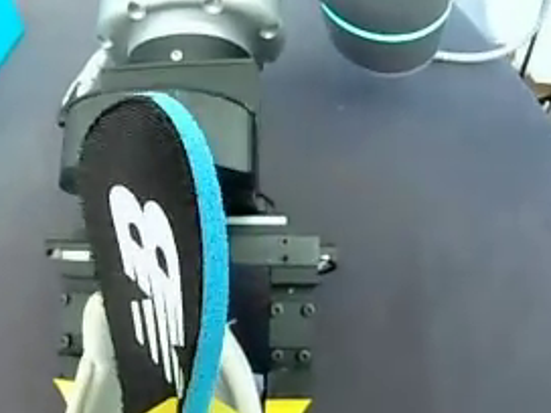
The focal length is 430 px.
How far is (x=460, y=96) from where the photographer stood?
0.410m

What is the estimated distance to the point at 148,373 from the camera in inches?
4.50

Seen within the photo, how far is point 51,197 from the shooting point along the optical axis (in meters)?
0.307

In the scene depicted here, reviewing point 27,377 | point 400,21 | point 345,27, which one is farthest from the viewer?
point 345,27

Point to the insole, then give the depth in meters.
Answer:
(148, 268), 0.105 meters

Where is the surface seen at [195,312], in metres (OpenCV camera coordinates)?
(-0.018, 0.024, 0.092)

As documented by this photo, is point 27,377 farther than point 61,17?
No

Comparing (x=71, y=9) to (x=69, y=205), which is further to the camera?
(x=71, y=9)

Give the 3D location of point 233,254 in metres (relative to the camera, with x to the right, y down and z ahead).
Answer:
(-0.017, 0.020, 0.176)

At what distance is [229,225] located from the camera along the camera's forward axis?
0.178 metres

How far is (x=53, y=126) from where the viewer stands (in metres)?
0.364

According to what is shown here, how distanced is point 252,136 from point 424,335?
0.176 m

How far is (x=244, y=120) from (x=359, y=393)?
0.547 ft

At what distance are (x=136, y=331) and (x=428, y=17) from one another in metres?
0.244

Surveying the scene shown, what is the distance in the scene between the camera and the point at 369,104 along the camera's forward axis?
0.389m

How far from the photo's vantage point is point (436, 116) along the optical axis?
1.261 ft

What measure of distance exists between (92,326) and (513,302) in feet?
0.875

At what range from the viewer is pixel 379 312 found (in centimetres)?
25.7
